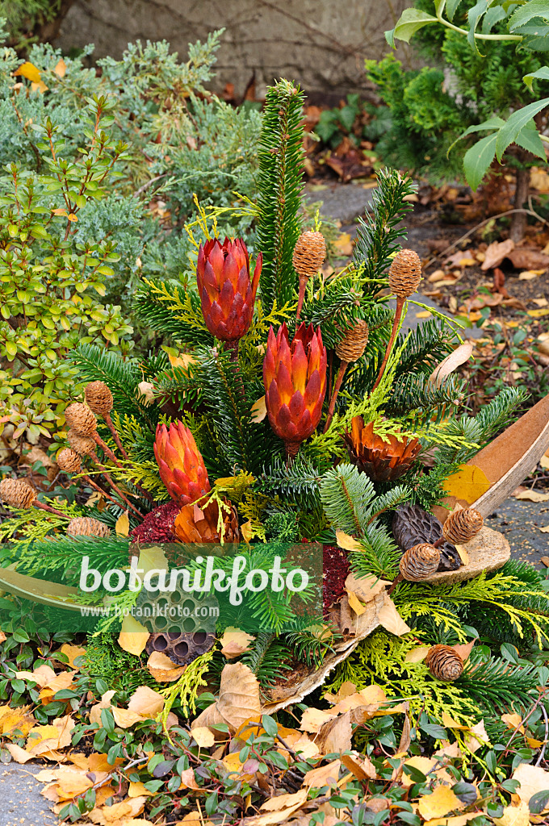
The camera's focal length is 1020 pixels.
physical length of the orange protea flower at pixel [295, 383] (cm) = 10
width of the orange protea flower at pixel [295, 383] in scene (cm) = 4
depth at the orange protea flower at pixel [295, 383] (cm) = 76
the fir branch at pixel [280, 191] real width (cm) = 3
